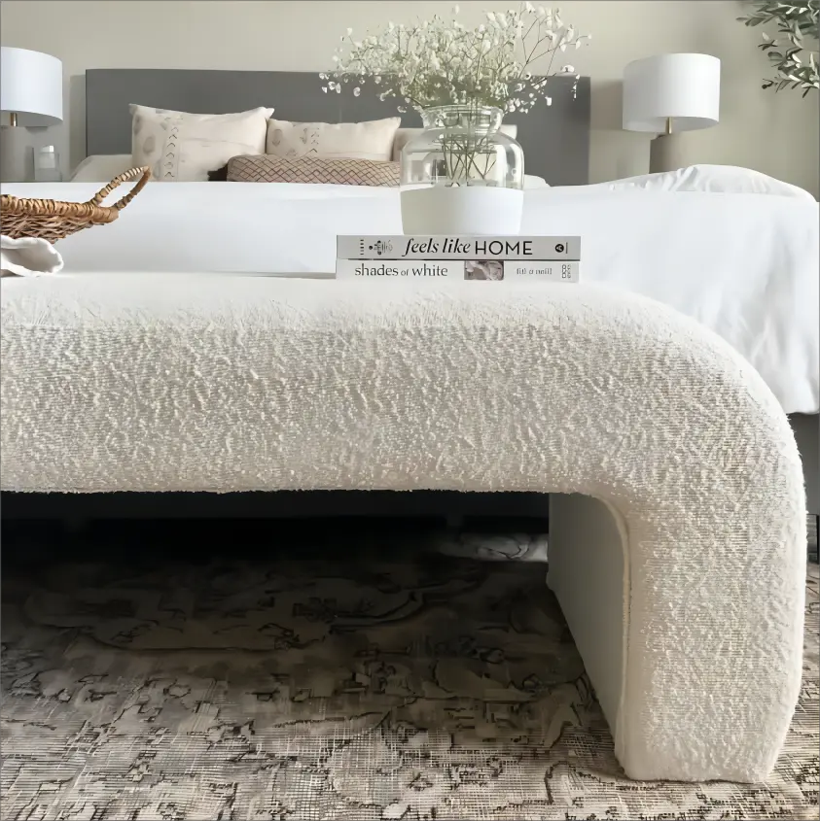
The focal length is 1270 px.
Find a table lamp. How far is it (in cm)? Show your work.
Location: (671, 102)
Edge pixels: (649, 170), (690, 54)
Apparent span = sqrt((690 - 649)^2 + (170 - 54)^2) = 123 px
Actual span ≈ 42.2 cm
Distance from the camera = focal length * actual span / apparent span = 1270 * 42.2 / 123 = 435.7 cm
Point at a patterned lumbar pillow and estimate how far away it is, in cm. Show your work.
Location: (311, 170)
Edge pixels: (228, 168), (399, 174)
Apparent span = sqrt((399 - 228)^2 + (174 - 168)^2) = 171 px
Actual span ≈ 51.3 cm
Distance from the camera = focal length * actual span / apparent span = 1270 * 51.3 / 171 = 381.0 cm
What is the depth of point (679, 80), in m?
4.330
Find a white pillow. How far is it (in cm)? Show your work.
Location: (194, 140)
Edge pixels: (131, 147), (266, 133)
Apparent span = sqrt((266 - 131)^2 + (147 - 133)^2) = 136 px
Actual span ≈ 44.1 cm
Distance from the camera = focal length * actual span / apparent span = 1270 * 44.1 / 136 = 411.8 cm
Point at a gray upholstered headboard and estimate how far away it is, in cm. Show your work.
Location: (307, 103)
Edge pixels: (86, 91), (588, 134)
Apparent span = sqrt((588 - 86)^2 + (134 - 91)^2) = 504 px
Actual span ≈ 179.5 cm
Distance from the camera = focal length * actual span / apparent span = 1270 * 179.5 / 504 = 452.3 cm
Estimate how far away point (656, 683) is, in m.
2.097
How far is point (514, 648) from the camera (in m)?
2.428
